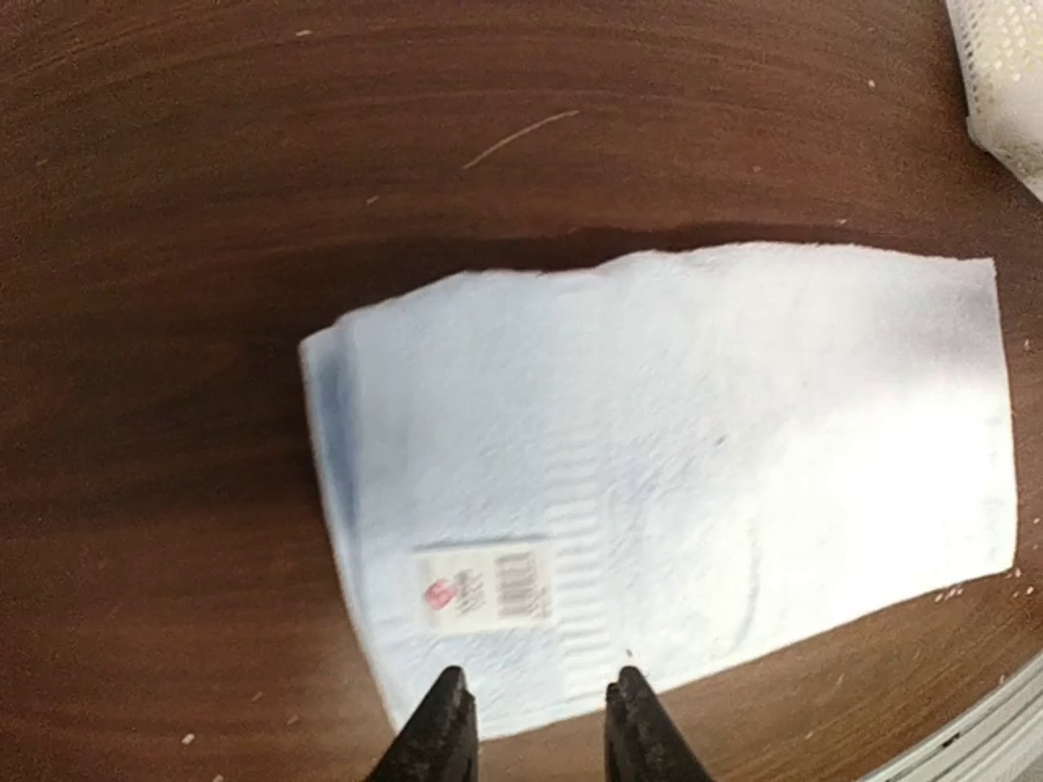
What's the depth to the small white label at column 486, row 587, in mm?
about 187 mm
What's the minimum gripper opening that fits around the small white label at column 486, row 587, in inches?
about 1.8 in
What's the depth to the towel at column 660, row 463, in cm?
about 20.2 cm
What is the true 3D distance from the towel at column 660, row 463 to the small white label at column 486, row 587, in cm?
about 7.9 cm
